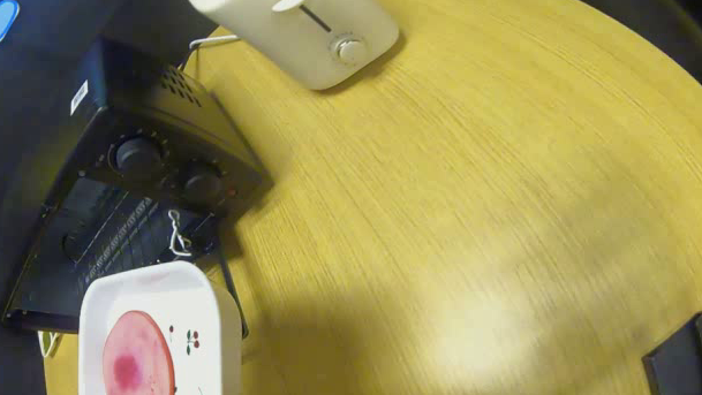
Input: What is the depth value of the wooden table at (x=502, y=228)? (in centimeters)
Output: 24.0 cm
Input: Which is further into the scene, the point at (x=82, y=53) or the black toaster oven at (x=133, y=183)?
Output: The point at (x=82, y=53)
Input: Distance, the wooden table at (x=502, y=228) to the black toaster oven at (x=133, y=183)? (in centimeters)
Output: 28.1 cm
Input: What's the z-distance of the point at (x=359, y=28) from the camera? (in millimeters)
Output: 306 mm
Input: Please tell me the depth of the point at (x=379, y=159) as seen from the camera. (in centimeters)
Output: 32.5 cm
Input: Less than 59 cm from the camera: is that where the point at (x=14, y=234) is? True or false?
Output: True
